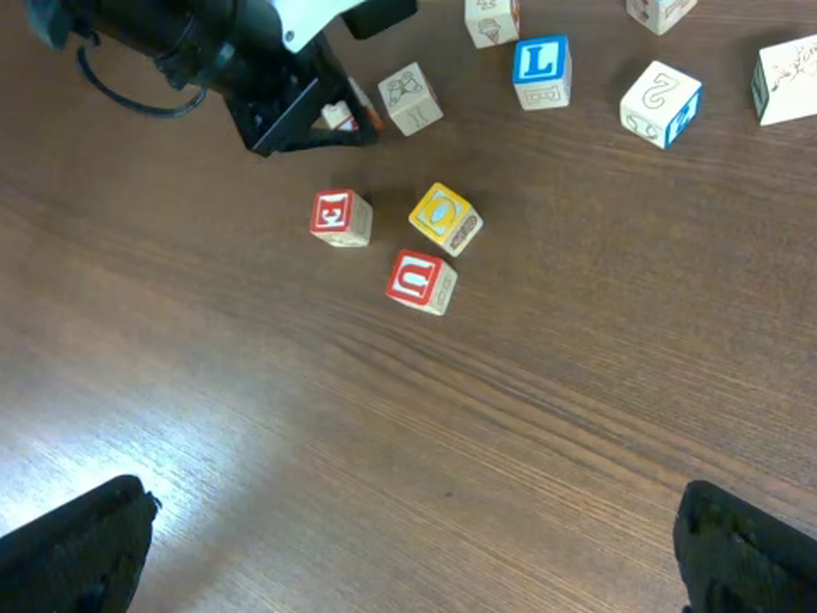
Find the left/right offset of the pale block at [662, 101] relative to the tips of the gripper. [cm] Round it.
For the pale block at [662, 101]: 14 cm right.
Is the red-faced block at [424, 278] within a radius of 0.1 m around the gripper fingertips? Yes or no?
No
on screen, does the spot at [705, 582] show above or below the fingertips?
The spot at [705, 582] appears below the fingertips in the picture.
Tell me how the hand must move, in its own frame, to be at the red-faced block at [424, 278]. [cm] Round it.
It's 1 cm right, 5 cm down and 24 cm forward.
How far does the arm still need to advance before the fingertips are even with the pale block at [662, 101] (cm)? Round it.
Around 25 cm forward.
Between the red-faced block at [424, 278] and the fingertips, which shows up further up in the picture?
The red-faced block at [424, 278] is further up in the picture.
